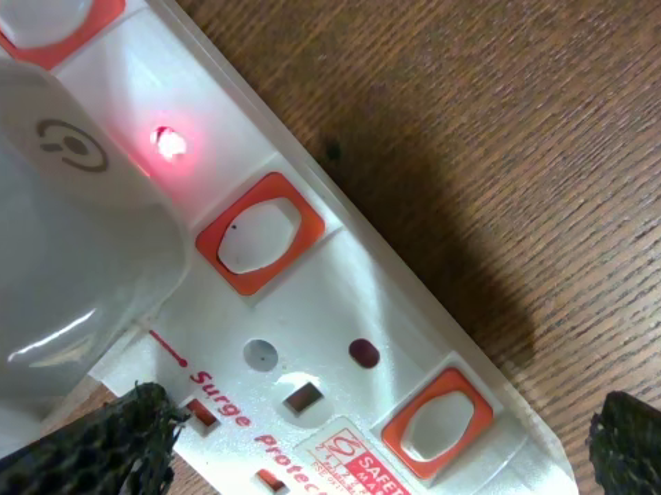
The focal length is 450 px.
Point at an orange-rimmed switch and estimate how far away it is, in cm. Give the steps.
Location: (445, 417)
Edge pixels: (400, 458), (475, 390)
Apparent size = √((475 − 400)² + (458 − 390)²) = 101 px
Actual size ≈ 2.2 cm
Depth = focal length × actual size / apparent size = 450 × 2.2 / 101 = 9.8 cm
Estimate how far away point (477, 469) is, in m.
0.096
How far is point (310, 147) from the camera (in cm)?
10.4
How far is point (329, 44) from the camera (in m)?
0.098
